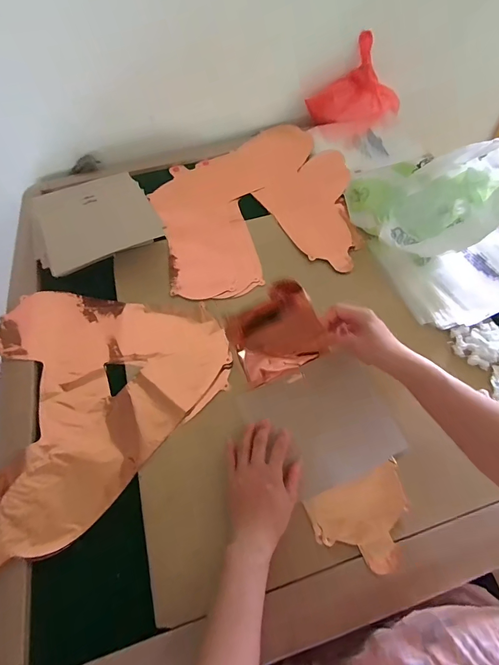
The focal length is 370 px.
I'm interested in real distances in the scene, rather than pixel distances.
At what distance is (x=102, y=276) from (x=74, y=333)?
12.1cm

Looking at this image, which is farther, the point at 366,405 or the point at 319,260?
the point at 319,260

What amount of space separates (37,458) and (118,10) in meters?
0.818

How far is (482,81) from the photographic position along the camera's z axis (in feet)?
3.589

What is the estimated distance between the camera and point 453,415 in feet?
1.398

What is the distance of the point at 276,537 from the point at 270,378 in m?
0.204

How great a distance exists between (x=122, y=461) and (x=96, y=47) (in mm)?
792

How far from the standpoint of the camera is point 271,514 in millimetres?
455

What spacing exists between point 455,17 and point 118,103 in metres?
1.016

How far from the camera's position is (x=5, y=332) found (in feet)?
2.081

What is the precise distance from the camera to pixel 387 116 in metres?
0.903

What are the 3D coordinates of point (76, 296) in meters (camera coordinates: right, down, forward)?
(-0.312, -0.066, 0.681)

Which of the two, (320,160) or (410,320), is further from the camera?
(320,160)

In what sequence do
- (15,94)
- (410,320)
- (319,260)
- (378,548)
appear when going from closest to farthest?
(378,548) → (410,320) → (319,260) → (15,94)

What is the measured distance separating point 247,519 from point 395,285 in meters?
0.441

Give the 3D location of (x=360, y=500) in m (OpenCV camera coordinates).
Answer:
(0.147, 0.220, 0.495)

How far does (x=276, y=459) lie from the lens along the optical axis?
1.594 ft

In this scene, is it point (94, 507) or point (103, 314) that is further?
point (103, 314)

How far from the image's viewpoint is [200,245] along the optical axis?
71.8 centimetres

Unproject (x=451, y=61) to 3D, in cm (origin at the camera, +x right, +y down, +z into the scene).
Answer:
(61.4, -82.2, 105.9)

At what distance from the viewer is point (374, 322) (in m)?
0.469

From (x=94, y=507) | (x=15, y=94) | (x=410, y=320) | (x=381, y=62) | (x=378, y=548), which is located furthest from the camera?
(x=381, y=62)

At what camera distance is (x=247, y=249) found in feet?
2.311
